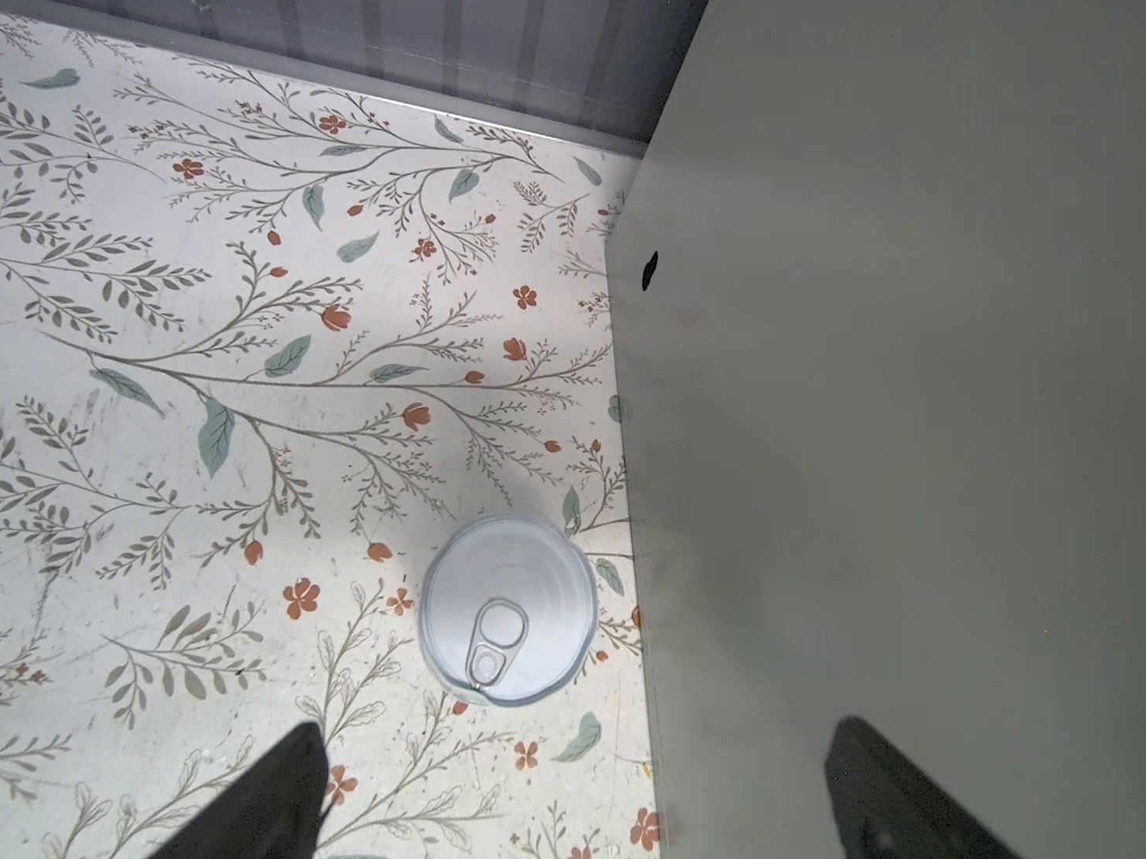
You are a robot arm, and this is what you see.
The width of the silver-lidded can is 7 cm.
